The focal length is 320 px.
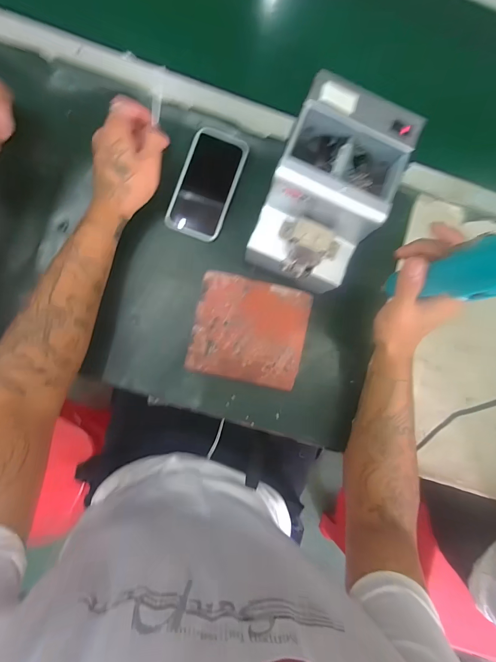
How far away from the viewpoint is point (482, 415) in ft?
1.637

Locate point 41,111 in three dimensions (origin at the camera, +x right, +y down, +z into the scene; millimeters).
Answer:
(-281, -299, 438)

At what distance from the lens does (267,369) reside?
0.414 metres

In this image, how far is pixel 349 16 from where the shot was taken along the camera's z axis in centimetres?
48.8

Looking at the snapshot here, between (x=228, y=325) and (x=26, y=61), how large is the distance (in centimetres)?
44.4

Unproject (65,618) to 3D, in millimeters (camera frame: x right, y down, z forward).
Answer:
(-125, 196, 220)

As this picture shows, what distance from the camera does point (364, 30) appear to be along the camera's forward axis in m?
0.487

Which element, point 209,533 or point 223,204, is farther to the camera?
point 223,204

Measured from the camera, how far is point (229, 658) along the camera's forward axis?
0.229m

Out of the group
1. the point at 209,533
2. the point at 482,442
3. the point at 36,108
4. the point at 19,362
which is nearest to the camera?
the point at 19,362

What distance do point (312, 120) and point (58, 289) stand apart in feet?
1.094

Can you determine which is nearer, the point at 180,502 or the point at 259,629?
the point at 259,629

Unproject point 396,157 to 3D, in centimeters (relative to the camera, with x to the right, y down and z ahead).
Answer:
(15.6, -18.3, 33.9)

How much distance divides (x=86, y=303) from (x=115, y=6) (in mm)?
456

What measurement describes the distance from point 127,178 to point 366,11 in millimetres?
443

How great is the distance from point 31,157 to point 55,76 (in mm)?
114

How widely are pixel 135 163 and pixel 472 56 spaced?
455mm

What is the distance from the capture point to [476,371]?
0.525m

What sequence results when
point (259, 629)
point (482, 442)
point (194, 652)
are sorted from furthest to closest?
point (482, 442) > point (259, 629) > point (194, 652)

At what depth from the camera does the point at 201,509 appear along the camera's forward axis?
431 mm

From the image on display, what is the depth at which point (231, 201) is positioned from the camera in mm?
454

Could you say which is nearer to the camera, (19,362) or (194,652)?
(194,652)

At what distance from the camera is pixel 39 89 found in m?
0.434
